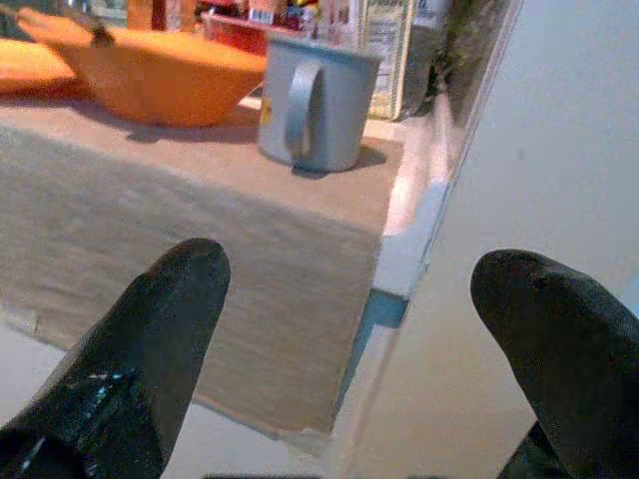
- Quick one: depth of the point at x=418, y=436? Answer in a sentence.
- Along the camera's viewing axis, the point at x=418, y=436 is 25.7cm out.
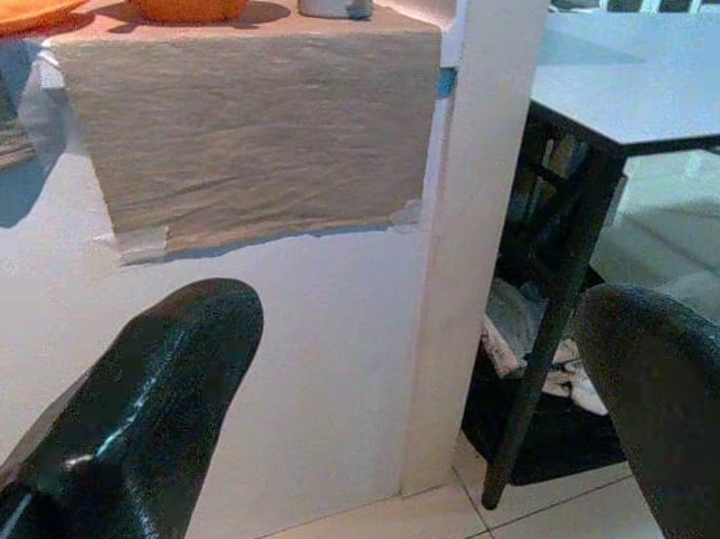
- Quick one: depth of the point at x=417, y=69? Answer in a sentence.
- Along the camera's viewing axis, the point at x=417, y=69 is 48.8cm out.
